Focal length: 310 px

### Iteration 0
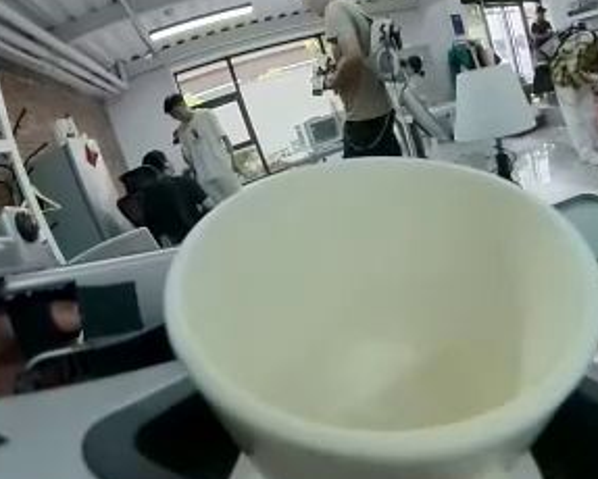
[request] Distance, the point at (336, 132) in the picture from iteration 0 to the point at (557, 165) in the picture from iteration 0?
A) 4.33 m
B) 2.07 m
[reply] B

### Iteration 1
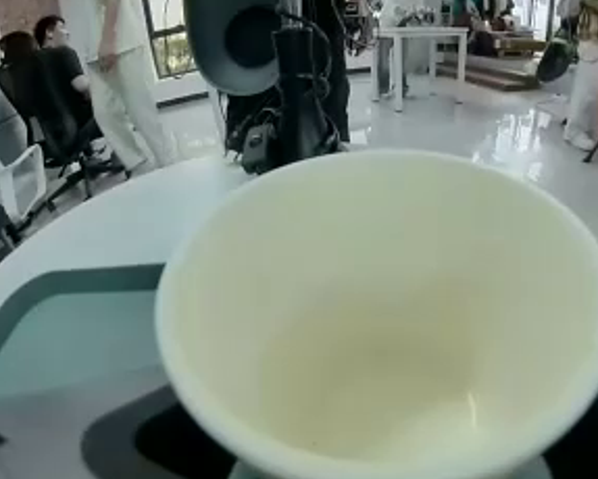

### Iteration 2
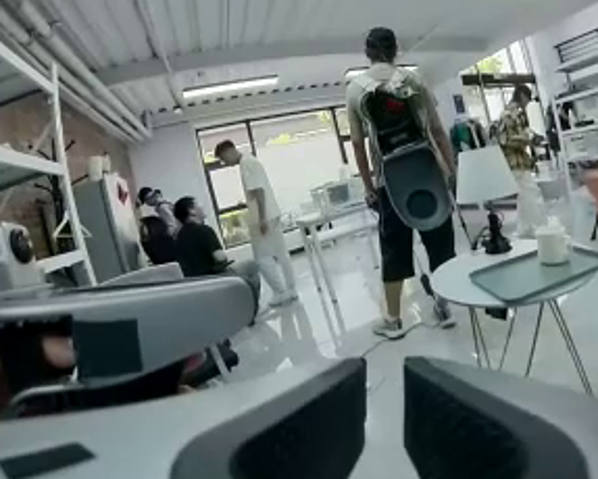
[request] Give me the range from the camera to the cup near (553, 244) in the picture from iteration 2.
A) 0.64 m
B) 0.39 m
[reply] A
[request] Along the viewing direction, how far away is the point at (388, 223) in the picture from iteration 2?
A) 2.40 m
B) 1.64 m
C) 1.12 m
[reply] B
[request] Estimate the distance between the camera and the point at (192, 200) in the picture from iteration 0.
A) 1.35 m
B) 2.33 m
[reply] B
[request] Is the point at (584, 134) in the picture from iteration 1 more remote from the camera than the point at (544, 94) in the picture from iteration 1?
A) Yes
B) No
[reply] B
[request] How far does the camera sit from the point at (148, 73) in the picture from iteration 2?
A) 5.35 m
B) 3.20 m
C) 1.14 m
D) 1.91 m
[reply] B
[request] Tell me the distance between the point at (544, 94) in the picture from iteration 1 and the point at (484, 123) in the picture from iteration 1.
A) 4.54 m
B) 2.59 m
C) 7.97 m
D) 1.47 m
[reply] D
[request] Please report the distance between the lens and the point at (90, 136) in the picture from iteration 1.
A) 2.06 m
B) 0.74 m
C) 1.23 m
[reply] A
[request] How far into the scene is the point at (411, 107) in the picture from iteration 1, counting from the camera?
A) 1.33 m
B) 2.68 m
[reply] B
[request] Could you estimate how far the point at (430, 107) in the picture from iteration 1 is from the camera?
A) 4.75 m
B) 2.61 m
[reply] B
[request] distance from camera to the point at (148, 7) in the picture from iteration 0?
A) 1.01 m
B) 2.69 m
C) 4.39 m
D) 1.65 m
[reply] B
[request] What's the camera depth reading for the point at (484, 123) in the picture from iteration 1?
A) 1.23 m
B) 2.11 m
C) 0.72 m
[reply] B
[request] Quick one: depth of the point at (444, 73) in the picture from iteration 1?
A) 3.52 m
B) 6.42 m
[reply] A
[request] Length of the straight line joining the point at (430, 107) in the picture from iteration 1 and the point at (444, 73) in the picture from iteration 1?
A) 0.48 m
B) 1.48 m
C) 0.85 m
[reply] B
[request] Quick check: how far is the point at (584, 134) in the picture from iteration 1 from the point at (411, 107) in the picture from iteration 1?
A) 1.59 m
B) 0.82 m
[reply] A
